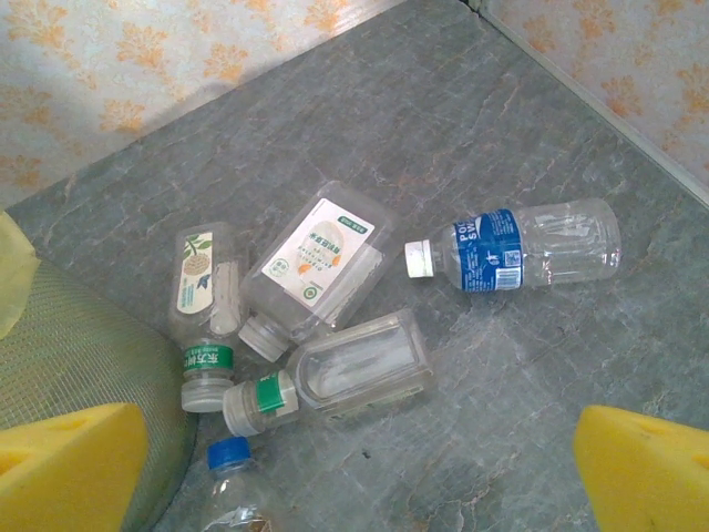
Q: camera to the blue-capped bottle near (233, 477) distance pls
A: Roughly 31.6 centimeters from the viewpoint.
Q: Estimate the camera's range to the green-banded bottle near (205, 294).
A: Estimated at 36.4 centimeters.
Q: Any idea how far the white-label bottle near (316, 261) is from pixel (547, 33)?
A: My estimate is 42.1 centimeters.
